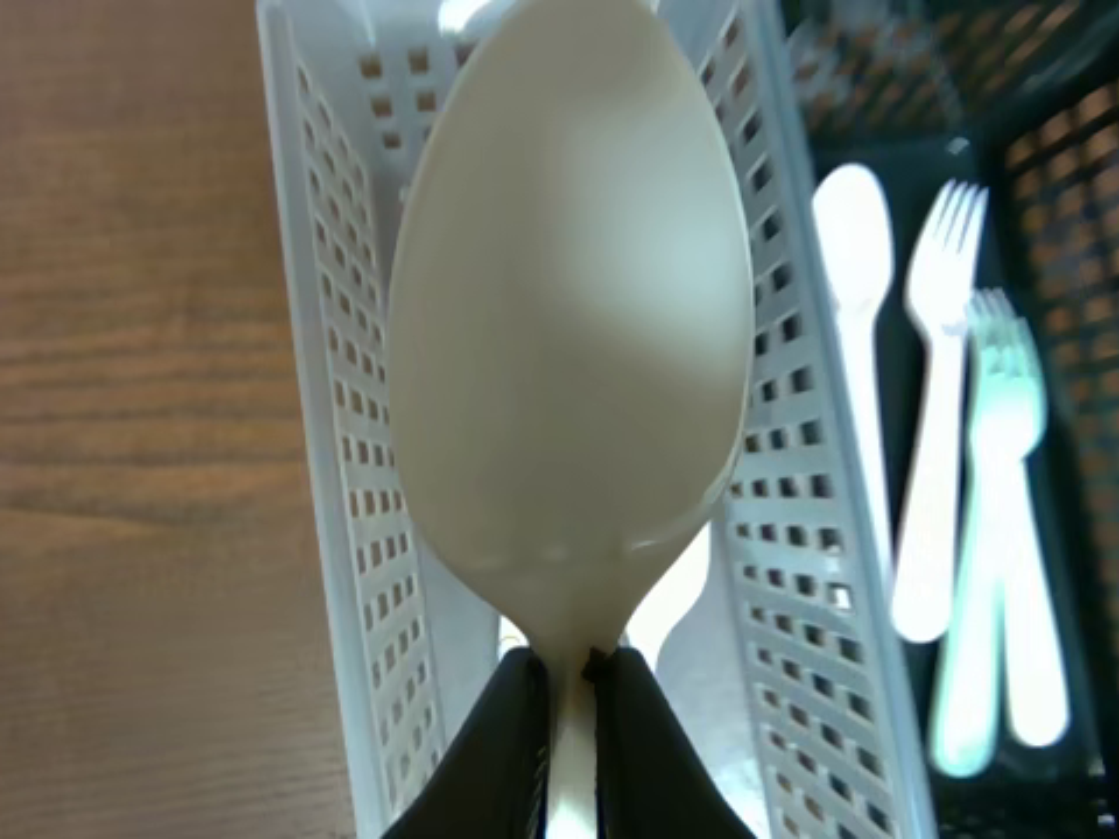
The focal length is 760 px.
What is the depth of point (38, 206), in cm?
25.5
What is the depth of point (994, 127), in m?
0.264
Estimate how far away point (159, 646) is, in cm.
24.4
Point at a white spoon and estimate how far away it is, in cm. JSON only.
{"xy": [849, 208], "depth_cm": 26.8}
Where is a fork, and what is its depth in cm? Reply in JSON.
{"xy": [942, 266], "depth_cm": 26.9}
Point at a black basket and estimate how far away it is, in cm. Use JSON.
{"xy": [1047, 101], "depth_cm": 24.5}
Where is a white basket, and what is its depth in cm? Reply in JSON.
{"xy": [782, 667], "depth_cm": 23.0}
